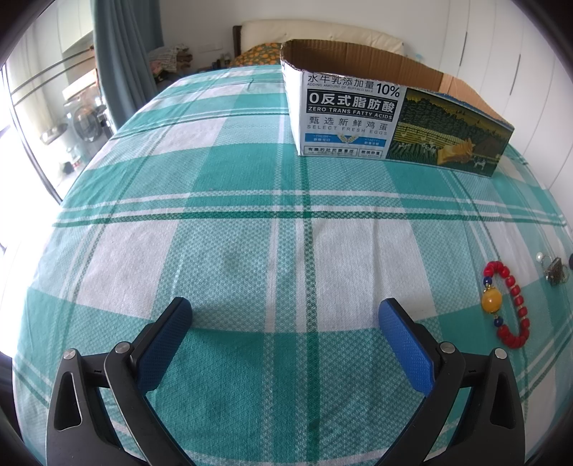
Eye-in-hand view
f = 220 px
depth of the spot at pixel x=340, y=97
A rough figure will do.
0.14 metres.
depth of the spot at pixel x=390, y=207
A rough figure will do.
0.16 metres.
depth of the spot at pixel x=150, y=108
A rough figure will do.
0.31 metres.
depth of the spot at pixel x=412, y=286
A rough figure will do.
0.12 metres.
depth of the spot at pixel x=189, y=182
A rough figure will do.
0.17 metres.
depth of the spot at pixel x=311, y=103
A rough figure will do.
0.15 metres.
